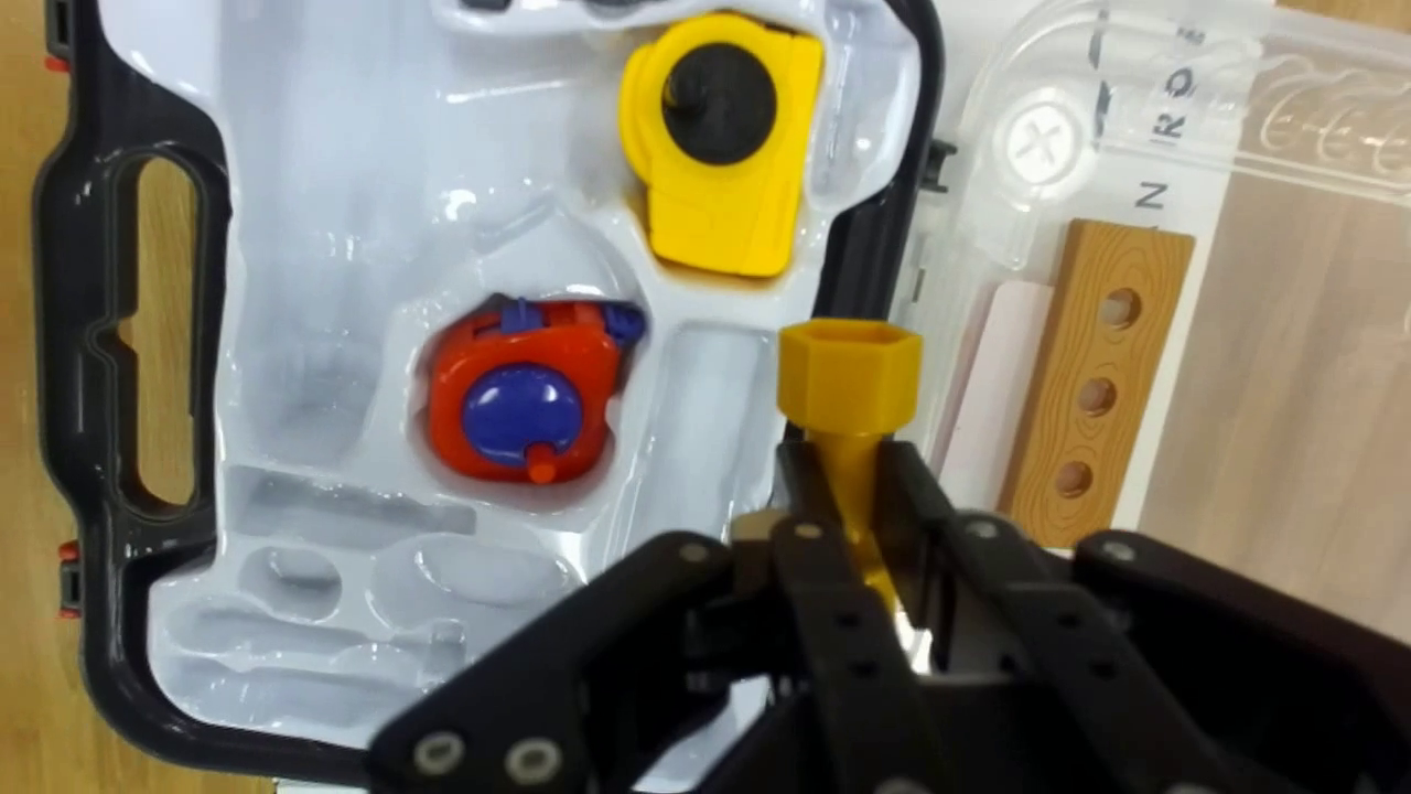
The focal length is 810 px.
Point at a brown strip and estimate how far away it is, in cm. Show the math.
Pixel: (1109, 353)
Opposite edges: (1035, 370), (1146, 398)
Size in pixels = √((1146 - 1035)² + (398 - 370)²) = 114 px
True size ≈ 3.8 cm
Depth = focal length × true size / size in pixels = 810 × 3.8 / 114 = 27.0 cm
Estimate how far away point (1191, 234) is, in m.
0.263
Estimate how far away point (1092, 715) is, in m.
0.080
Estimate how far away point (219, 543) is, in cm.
24.0
